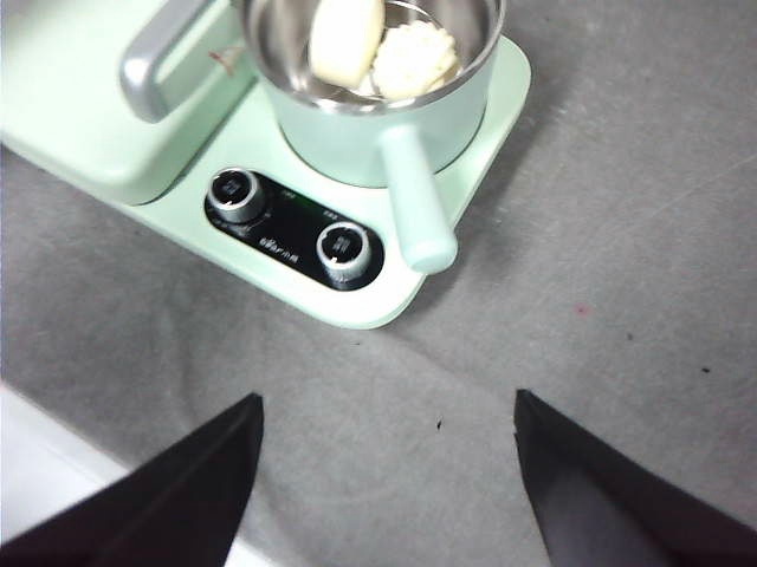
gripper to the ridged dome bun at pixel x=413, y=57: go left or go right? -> right
